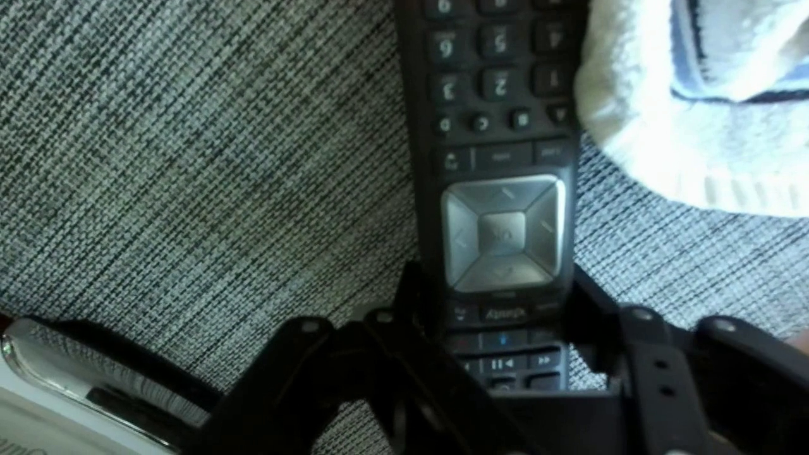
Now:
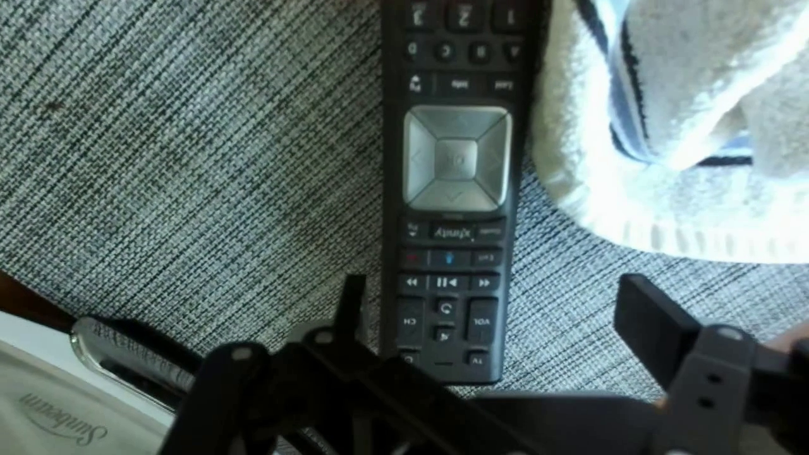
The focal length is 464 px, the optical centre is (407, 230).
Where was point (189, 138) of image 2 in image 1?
[133, 94]
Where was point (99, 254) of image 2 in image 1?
[37, 244]
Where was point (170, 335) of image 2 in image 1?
[129, 336]
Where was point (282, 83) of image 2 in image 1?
[241, 21]
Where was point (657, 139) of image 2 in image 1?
[718, 55]
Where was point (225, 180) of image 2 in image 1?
[180, 146]
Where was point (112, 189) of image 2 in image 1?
[44, 163]
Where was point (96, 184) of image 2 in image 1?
[25, 158]
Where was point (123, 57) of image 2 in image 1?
out of view
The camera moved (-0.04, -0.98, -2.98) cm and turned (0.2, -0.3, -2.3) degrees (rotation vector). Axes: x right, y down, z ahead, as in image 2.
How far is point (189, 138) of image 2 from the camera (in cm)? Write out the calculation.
Match in image 1: (133, 94)
Lens distortion: small
With the camera's turn undone = (133, 94) rotated by (-0.2, 0.3, 2.3) degrees = (142, 85)
Disparity in y = 85 - 138 = -53 px
Pixels from centre = 85 - 230 = -145 px
Depth = (focal length * move down - pixels from centre * move ahead) / disparity = (464 * (-0.98) - (-145) * (-2.98)) / (-53) = (-454.72 - 432.1) / (-53) = -886.82 / (-53) = 16.7 cm
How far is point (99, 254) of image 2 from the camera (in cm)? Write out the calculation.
Match in image 1: (37, 244)
Lens distortion: small
With the camera's turn undone = (37, 244) rotated by (-0.2, 0.3, 2.3) degrees = (41, 231)
Disparity in x = 41 - 99 = -58 px
Pixels from centre = 41 - 407 = -366 px
Depth = (focal length * move right - pixels from centre * move ahead) / disparity = (464 * (-0.04) - (-366) * (-2.98)) / (-58) = (-18.56 - 1090.68) / (-58) = -1109.24 / (-58) = 19.1 cm
